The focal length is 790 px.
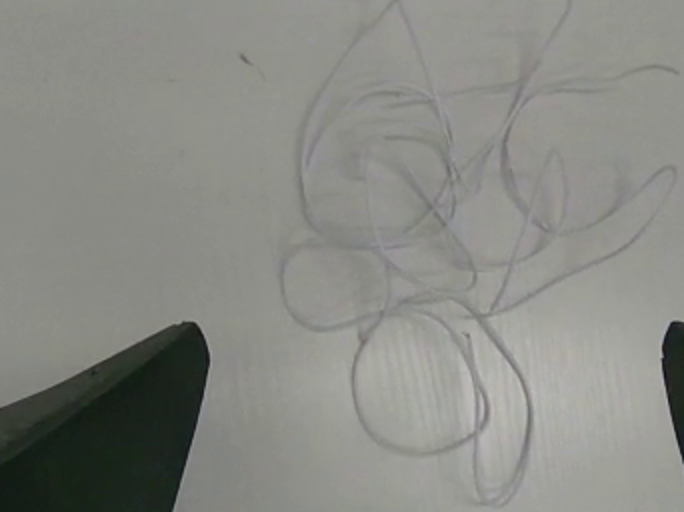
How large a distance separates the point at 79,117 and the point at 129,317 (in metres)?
0.09

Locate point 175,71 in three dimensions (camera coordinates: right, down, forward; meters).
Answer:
(-0.072, -0.081, 0.353)

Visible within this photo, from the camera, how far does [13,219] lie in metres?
0.34

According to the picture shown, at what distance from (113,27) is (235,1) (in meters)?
0.05

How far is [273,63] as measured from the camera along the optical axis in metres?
0.36

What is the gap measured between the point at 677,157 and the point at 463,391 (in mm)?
154

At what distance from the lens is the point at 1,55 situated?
350 mm

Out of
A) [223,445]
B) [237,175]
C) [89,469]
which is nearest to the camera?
[89,469]

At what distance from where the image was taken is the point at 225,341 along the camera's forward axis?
1.092ft

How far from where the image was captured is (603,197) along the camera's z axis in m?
0.35

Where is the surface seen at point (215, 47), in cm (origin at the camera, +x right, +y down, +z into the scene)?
(-5.5, -9.3, 35.6)

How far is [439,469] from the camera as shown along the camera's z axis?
0.33 meters

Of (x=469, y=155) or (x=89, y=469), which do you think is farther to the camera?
(x=469, y=155)

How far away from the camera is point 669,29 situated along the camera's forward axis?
373mm

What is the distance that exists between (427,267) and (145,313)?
4.69 inches

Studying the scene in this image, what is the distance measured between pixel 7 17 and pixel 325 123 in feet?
0.47

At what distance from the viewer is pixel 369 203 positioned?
13.67 inches

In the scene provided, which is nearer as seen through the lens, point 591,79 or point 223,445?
point 223,445

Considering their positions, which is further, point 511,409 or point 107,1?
point 107,1

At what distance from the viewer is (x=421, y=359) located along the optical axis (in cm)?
33.6

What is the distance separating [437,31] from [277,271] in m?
0.14

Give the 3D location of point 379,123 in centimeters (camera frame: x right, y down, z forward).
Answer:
(1.7, -6.0, 35.4)

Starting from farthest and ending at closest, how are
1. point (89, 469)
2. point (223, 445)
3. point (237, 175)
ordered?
point (237, 175) → point (223, 445) → point (89, 469)
